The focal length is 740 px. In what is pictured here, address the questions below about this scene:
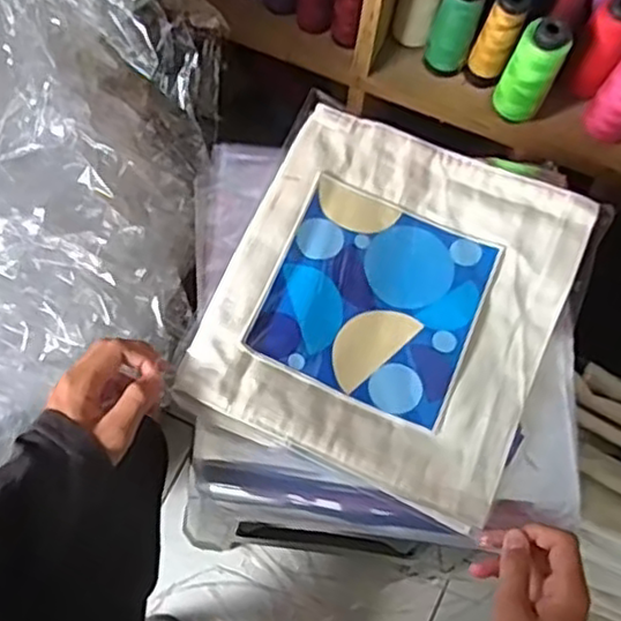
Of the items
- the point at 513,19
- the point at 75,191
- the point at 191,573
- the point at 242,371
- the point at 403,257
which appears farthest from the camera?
the point at 191,573

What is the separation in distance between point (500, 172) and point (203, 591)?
678 millimetres

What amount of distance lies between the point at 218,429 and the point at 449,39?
49.8cm

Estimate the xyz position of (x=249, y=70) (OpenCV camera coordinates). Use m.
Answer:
(-0.095, -0.355, 1.156)

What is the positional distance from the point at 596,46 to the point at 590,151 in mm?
105

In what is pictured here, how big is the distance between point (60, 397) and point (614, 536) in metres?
0.566

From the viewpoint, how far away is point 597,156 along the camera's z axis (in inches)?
32.96

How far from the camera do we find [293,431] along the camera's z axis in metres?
0.516

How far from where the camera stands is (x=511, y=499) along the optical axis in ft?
1.808

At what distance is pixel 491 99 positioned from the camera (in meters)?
0.848

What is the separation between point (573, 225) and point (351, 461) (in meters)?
0.258

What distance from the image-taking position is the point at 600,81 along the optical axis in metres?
0.802

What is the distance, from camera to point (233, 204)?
2.038 ft

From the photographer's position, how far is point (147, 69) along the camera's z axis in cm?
67.3

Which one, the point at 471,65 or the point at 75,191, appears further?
the point at 471,65

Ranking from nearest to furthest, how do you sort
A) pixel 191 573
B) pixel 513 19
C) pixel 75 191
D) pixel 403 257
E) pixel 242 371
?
pixel 242 371 < pixel 403 257 < pixel 75 191 < pixel 513 19 < pixel 191 573

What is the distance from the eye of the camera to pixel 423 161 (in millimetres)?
619

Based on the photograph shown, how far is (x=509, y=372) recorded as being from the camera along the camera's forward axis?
56.8 centimetres

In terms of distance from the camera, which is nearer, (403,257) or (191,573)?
(403,257)

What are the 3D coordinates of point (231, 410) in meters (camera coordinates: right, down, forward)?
(-0.057, 0.072, 0.516)

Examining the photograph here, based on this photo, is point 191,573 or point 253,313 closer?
point 253,313

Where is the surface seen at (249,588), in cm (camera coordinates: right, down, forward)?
(-8.5, 38.4, 98.5)

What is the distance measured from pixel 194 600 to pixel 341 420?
0.572m
